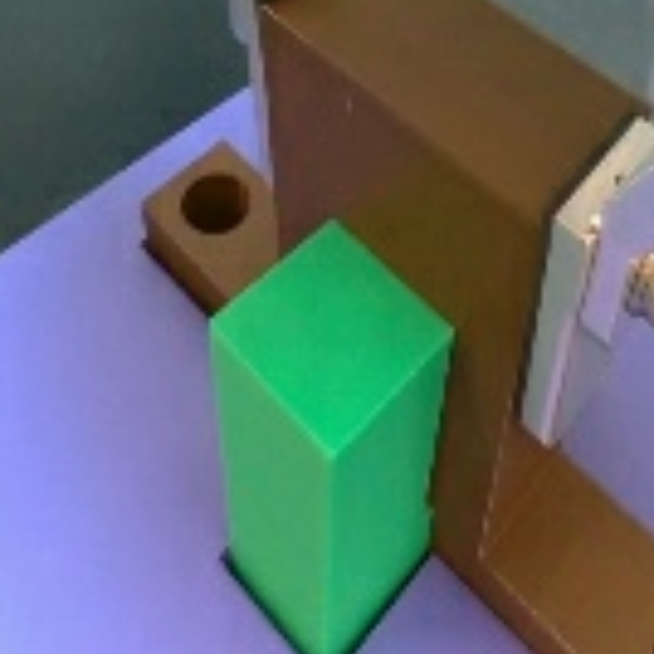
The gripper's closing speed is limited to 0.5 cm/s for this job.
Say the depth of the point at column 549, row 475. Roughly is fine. around 17 cm
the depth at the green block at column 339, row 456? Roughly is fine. around 12 cm
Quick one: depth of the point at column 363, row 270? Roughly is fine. around 14 cm
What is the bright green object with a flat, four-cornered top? It is a tall rectangular block.
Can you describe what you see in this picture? A tall green block stands on a lavender surface beside a large brown structure, with a smaller brown piece with a round hole behind it and part of a pale fitting at the right.
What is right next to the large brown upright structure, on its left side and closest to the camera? The green block is next to it.
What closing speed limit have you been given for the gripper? The gripper's closing speed limit is 0.5 cm/s.
